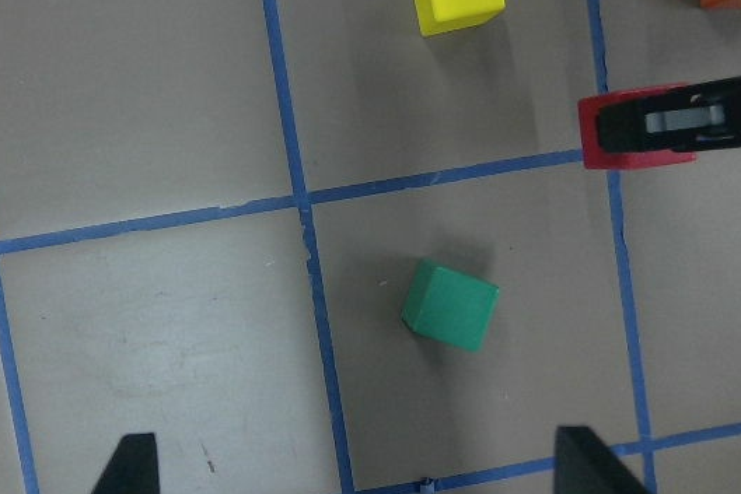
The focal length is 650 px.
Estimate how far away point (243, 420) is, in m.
0.500
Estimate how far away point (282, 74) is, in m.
0.486
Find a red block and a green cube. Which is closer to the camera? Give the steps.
Red block: pixel (597, 158), depth ≈ 39.8 cm
Green cube: pixel (451, 305), depth ≈ 44.8 cm
Compare the depths: 39.8 < 44.8
Closer to the camera: red block
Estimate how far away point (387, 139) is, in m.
0.492
